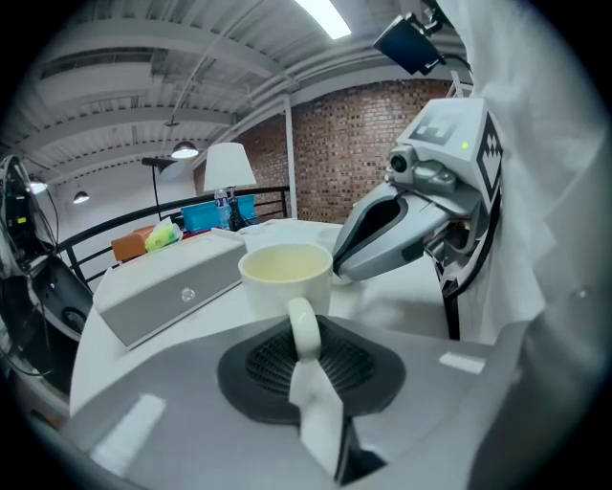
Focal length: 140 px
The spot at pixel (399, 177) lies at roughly 11.9 cm from the camera.
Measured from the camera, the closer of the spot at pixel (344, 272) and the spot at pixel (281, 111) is the spot at pixel (344, 272).
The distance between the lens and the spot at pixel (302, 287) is 11.3 cm.
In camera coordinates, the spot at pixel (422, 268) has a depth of 24.3 cm.
